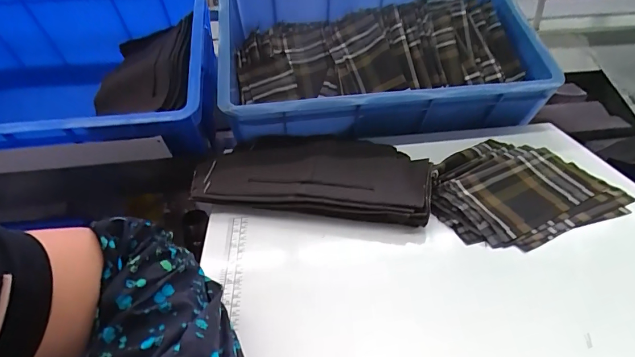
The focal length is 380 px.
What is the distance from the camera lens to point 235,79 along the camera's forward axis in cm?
61.9

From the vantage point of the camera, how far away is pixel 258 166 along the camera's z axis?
1.684 feet

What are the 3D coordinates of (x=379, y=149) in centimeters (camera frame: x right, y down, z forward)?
(9.0, -4.3, 55.7)

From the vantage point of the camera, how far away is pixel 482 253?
40.7cm

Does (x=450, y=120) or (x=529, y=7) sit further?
(x=529, y=7)

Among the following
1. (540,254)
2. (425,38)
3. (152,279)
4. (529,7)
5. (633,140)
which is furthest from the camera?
(633,140)

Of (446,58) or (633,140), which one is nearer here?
(446,58)

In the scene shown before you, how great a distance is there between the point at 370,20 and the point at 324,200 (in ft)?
1.252

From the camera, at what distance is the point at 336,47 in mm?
661

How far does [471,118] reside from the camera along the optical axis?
62.7 cm

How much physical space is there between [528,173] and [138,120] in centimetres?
51.4

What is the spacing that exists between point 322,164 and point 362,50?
0.259 metres

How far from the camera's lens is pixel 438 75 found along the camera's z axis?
61.3 cm

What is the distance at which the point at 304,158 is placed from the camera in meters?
0.541

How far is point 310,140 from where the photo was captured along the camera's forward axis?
56.9 centimetres

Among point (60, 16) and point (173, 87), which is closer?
point (173, 87)

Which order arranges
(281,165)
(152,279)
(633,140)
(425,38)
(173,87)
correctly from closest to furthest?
(152,279)
(281,165)
(173,87)
(425,38)
(633,140)

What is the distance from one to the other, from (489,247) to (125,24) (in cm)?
72.4

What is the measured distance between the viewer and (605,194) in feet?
1.499

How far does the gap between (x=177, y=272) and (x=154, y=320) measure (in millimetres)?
44

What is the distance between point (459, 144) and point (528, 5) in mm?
572

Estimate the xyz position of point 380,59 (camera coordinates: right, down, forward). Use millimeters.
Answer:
(105, -197, 634)

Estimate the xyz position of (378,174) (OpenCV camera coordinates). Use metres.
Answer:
(0.077, -0.005, 0.486)
